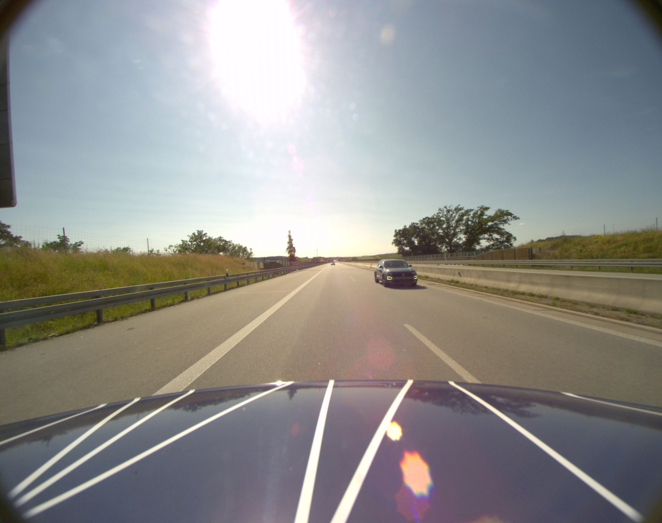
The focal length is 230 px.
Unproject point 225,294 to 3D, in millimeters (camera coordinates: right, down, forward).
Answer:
(-5867, 1684, 12757)

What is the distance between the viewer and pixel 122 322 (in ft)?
22.7

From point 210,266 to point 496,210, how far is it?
6532 cm

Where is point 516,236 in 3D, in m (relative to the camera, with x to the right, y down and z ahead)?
(44.37, -6.69, 55.95)

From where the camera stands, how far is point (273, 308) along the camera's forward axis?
852 cm

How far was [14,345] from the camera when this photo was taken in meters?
6.04

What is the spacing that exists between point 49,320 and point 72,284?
221 inches

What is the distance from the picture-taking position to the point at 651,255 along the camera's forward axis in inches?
709

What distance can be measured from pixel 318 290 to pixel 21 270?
460 inches

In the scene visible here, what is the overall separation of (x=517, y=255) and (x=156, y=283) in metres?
35.5

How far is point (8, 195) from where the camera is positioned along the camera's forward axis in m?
6.76

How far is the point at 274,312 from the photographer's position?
308 inches

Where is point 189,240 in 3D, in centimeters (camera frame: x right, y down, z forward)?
(-3671, -591, 5956)

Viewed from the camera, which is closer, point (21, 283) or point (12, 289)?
point (12, 289)

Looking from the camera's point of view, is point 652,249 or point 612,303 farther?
point 652,249

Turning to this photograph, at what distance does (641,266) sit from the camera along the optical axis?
1563cm

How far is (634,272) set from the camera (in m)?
15.8

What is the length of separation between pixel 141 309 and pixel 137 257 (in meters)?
7.49

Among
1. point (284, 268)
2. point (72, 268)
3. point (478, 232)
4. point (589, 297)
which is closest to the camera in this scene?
point (589, 297)

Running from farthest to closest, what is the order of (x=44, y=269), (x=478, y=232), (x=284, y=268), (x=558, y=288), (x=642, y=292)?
(x=478, y=232)
(x=284, y=268)
(x=44, y=269)
(x=558, y=288)
(x=642, y=292)

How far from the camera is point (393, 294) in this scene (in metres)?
10.8

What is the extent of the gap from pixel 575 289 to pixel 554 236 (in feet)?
96.1
